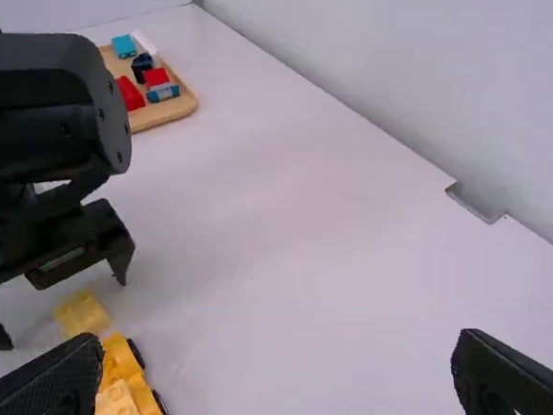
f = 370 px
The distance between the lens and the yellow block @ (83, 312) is 0.31 metres.
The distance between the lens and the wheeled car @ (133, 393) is 0.25 metres.
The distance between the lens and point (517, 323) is 0.32 metres.
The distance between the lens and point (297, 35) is 0.63 metres.
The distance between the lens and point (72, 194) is 0.24 metres.
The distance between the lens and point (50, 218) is 0.25 metres.
